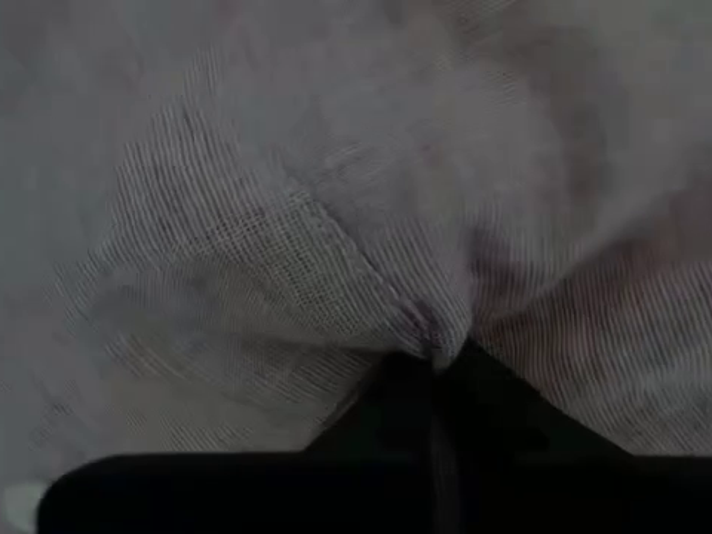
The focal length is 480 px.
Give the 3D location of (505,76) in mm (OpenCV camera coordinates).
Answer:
(29, -37, 92)

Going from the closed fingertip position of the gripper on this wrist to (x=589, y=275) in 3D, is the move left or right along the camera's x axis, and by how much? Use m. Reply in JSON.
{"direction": "right", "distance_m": 0.029}

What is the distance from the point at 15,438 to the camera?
13.2cm

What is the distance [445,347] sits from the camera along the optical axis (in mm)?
90

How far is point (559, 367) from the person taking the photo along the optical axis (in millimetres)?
95

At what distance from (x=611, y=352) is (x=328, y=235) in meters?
0.061

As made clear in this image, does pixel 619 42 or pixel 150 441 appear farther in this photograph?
pixel 150 441

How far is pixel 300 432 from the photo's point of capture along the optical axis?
4.19 inches

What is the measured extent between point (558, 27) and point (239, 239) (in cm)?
7.4

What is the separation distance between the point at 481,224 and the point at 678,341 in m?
0.046

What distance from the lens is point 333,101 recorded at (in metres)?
0.090

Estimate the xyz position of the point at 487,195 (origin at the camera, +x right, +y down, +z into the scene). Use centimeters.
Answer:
(2.5, -1.4, 9.0)

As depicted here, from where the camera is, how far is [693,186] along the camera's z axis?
9.1 centimetres

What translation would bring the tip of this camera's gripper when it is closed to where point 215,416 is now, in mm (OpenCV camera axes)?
(-51, 16, 6)

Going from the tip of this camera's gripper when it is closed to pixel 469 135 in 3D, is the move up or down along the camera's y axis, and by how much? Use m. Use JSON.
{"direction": "up", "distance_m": 0.044}

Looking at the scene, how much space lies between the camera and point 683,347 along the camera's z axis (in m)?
0.090

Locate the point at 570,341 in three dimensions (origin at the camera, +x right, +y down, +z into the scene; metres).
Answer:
(0.044, 0.015, 0.095)

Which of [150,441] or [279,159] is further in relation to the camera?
[150,441]

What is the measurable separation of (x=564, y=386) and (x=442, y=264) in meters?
0.037

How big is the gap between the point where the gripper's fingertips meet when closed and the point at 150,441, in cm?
7.4

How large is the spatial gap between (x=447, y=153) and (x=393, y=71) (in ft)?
0.062

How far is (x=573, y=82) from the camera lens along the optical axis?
0.091 meters

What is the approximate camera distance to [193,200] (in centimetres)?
9.4
